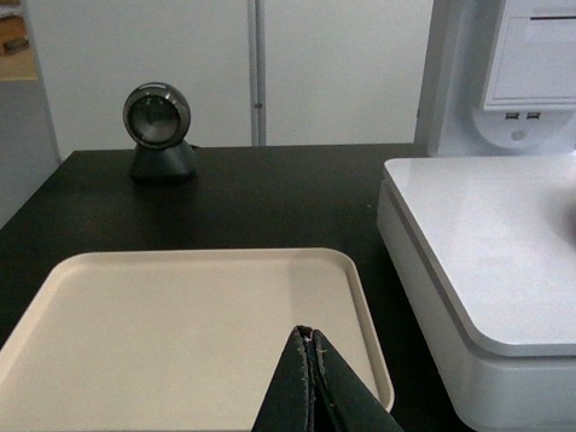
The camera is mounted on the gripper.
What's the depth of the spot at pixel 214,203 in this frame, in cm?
64.3 centimetres
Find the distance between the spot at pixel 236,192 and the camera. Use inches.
26.5 inches
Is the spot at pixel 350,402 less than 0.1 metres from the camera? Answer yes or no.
yes
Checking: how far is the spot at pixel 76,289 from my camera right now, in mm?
471 millimetres
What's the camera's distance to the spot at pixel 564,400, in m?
0.303 metres
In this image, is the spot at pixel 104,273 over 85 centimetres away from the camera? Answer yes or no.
no
